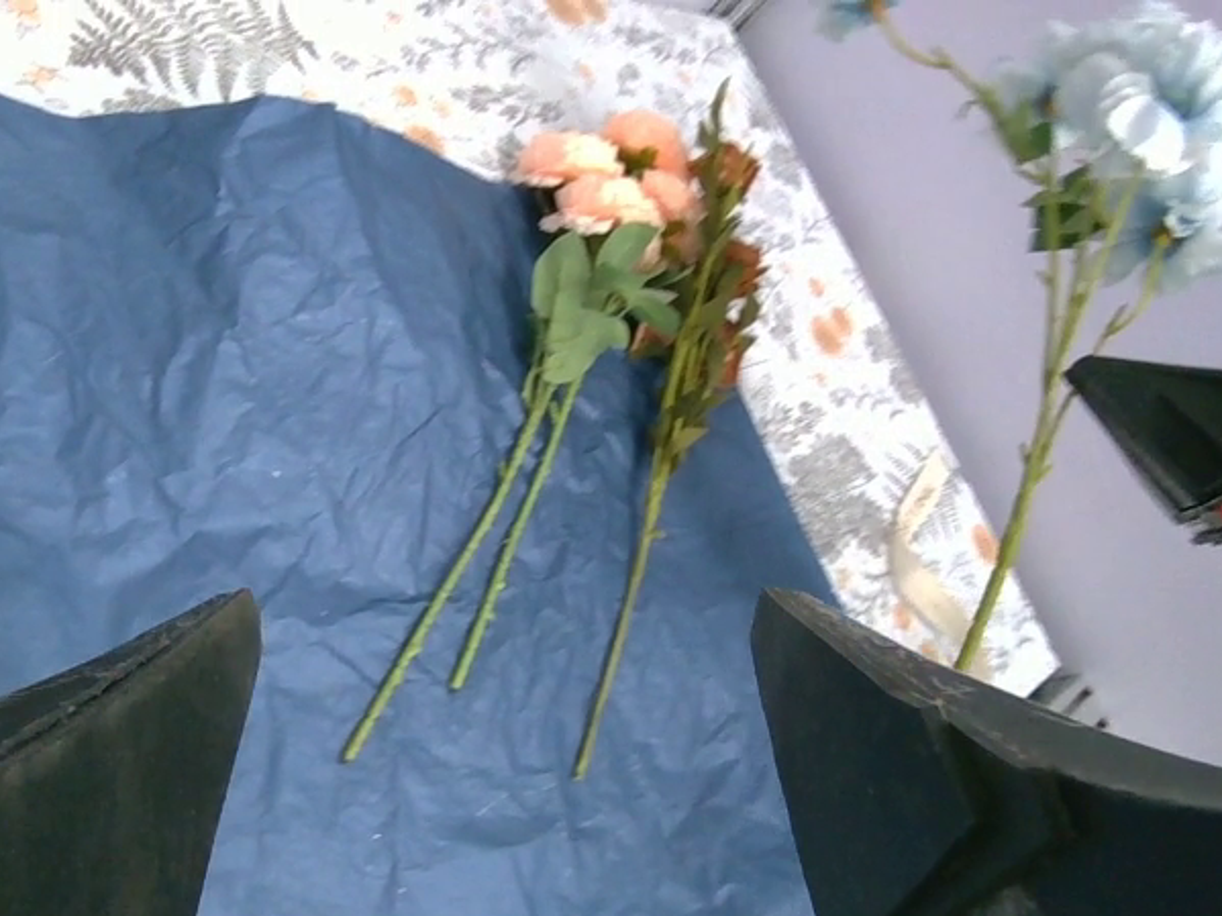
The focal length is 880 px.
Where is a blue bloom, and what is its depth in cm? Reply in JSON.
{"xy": [1184, 205], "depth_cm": 38.8}
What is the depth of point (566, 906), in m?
0.42
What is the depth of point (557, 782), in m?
0.44
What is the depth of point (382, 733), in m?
0.40
